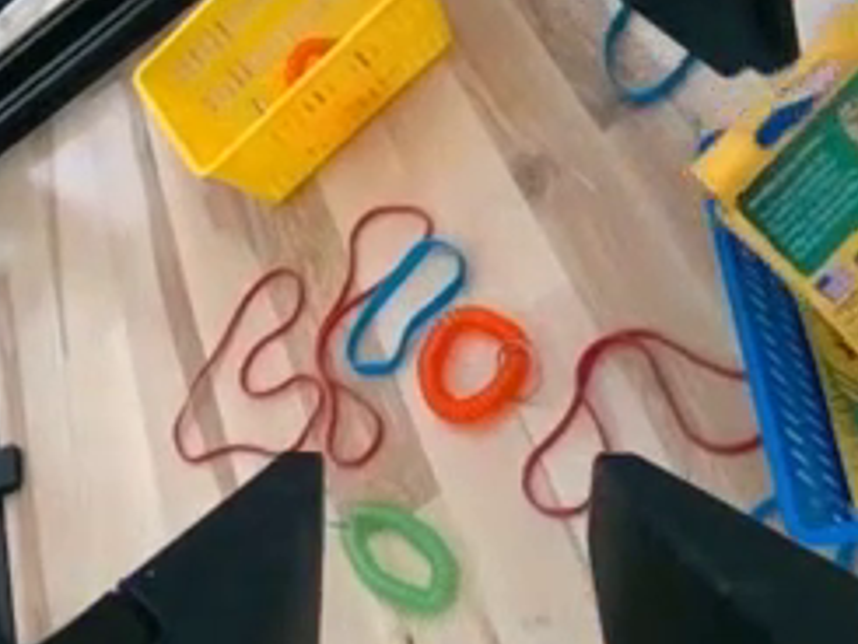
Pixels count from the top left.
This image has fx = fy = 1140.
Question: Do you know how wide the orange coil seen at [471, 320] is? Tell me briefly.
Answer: Looks like 0.050 m.

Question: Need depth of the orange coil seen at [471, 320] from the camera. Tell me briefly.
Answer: Around 0.489 m.

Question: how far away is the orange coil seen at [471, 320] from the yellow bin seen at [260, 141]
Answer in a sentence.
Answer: It's about 0.145 m.

